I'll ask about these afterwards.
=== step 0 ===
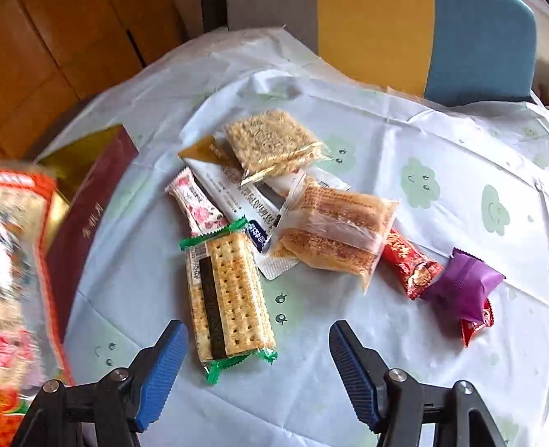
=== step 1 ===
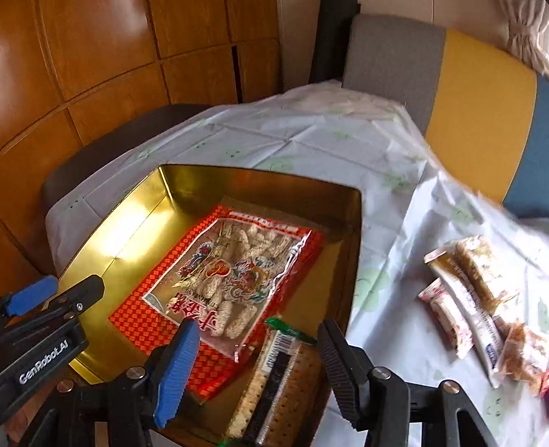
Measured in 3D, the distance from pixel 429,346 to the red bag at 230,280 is two hundred one millimetres.
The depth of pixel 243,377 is one hundred sixty-eight millimetres.
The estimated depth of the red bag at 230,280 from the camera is two hundred twenty-five millimetres.
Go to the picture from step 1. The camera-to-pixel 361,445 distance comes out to one hundred thirty millimetres.
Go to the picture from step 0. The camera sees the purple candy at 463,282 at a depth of one hundred thirty-six millimetres.
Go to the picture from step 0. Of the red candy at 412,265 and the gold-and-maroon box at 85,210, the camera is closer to the red candy.
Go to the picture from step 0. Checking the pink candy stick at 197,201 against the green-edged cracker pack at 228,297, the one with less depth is the green-edged cracker pack.
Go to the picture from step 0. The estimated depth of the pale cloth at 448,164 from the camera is two hundred twenty-five millimetres.
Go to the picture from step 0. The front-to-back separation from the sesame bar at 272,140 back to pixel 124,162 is forty-nine millimetres.
